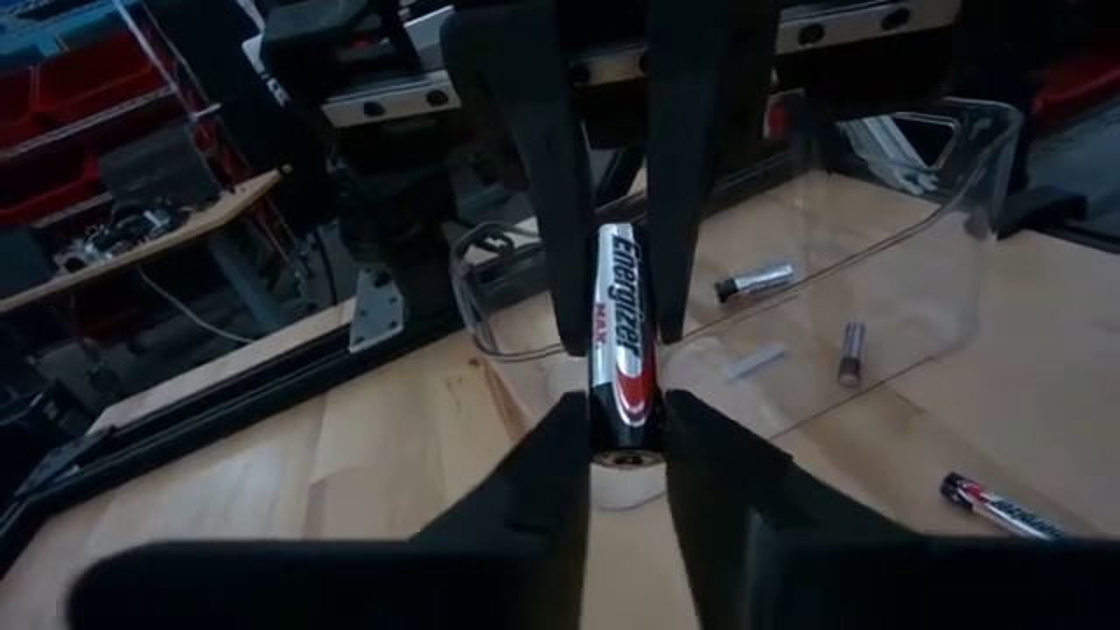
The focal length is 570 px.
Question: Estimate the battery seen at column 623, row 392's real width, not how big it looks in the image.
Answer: 0.012 m

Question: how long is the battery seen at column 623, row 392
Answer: 0.050 m

